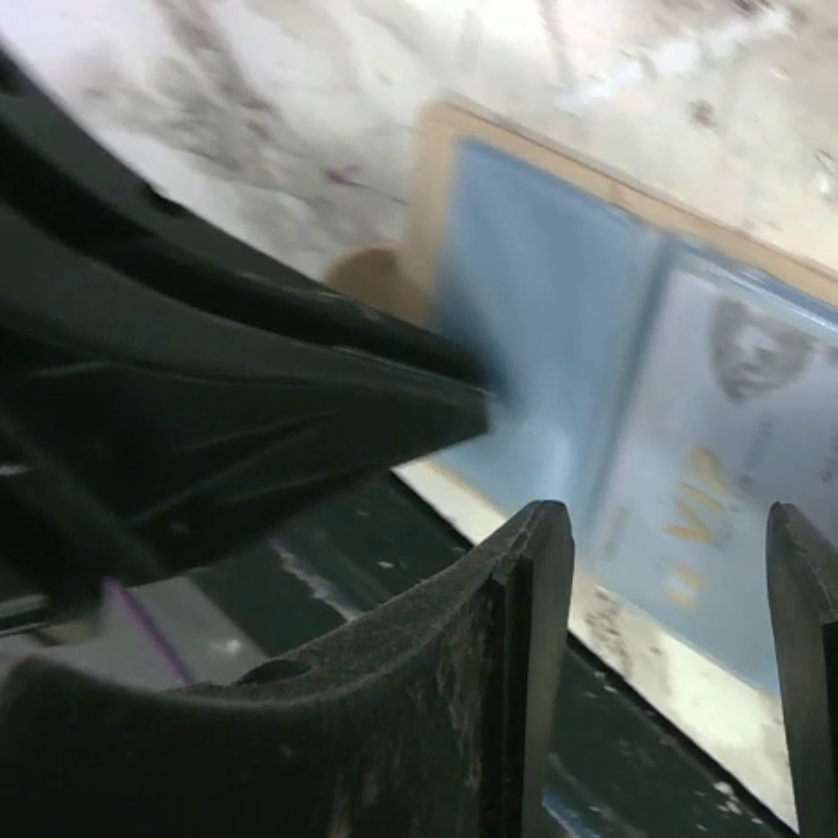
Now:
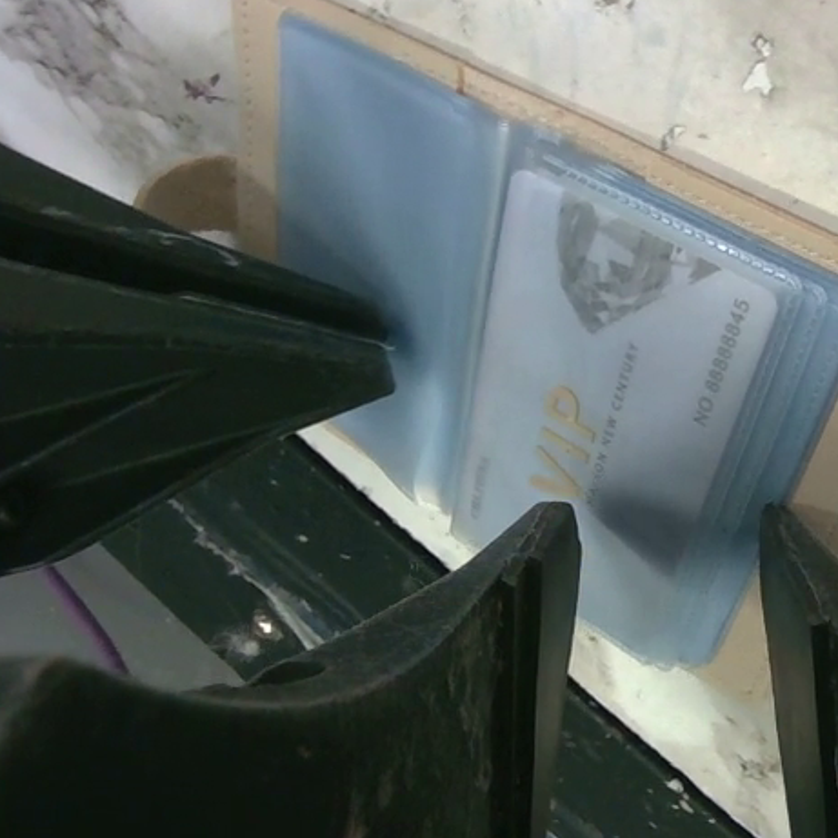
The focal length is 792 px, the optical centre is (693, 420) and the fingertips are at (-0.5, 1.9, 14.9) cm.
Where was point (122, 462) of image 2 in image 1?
[271, 485]
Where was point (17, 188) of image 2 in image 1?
[225, 258]
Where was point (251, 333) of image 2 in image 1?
[388, 379]
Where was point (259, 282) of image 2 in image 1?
[397, 336]
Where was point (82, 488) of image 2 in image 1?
[241, 505]
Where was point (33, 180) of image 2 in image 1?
[236, 253]
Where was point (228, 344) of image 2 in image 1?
[368, 387]
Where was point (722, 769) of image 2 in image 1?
[769, 770]
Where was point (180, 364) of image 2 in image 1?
[330, 403]
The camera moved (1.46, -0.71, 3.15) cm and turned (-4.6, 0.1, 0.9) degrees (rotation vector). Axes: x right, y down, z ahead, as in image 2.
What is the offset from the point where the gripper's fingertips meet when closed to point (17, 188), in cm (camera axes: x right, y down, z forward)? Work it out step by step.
Same point in image 1: (225, 258)
Lens distortion: small
With the camera's turn undone = (225, 258) rotated by (4.6, -0.1, -0.9) degrees = (211, 198)
Shift in x = 211 − 17 = 194 px
Pixels from centre = 211 − 693 = -482 px
Depth = (focal length × move right − pixels from centre × move ahead) / shift = (792 × 1.46 − (-482) × 3.15) / 194 = (1156.32 − (-1518.3)) / 194 = 2674.62 / 194 = 13.8 cm
Right of the camera ≈ -12.0 cm
Down from the camera ≈ -4.1 cm
From the fingertips = (right, down, depth) − fingertips = (-12.0, -4.1, 13.8) − (-0.5, 1.9, 14.9) = (-11.5, -6.0, -1.1) cm
Is that point where the fingertips would close? no
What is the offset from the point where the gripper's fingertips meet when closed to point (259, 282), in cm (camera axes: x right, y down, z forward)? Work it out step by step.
Same point in image 1: (397, 336)
Lens distortion: small
With the camera's turn undone = (397, 336) rotated by (4.6, -0.1, -0.9) degrees = (390, 276)
Shift in x = 390 − 259 = 131 px
Pixels from centre = 390 − 693 = -303 px
Depth = (focal length × move right − pixels from centre × move ahead) / shift = (792 × 1.46 − (-303) × 3.15) / 131 = (1156.32 − (-954.45)) / 131 = 2110.77 / 131 = 16.1 cm
Right of the camera = (x − centre x) × depth / focal length = (259 − 693) × 16.1 / 792 = -8.8 cm
Down from the camera = (y − centre y) × depth / focal length = (282 − 420) × 16.1 / 792 = -2.8 cm
From the fingertips = (right, down, depth) − fingertips = (-8.8, -2.8, 16.1) − (-0.5, 1.9, 14.9) = (-8.3, -4.7, 1.2) cm
Is that point where the fingertips would close? no
